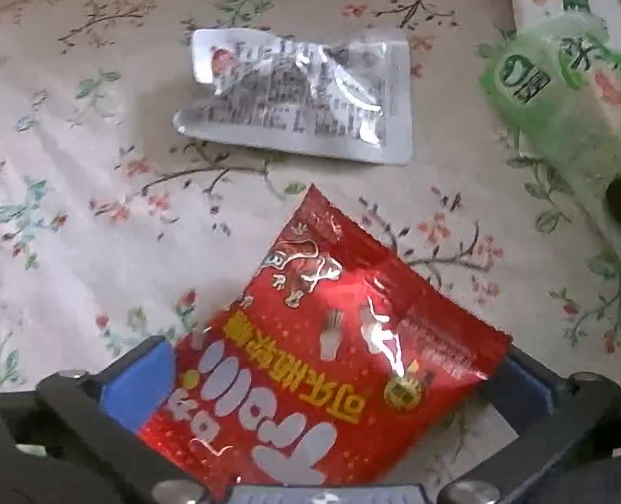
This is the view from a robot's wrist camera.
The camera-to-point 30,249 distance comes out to 174 millimetres.
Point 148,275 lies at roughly 166 millimetres from the camera.
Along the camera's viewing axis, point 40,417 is 83 millimetres out.
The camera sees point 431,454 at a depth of 136 millimetres.
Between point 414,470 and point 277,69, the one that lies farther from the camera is point 277,69.
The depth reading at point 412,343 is 124 millimetres.
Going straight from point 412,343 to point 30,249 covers 145 millimetres.
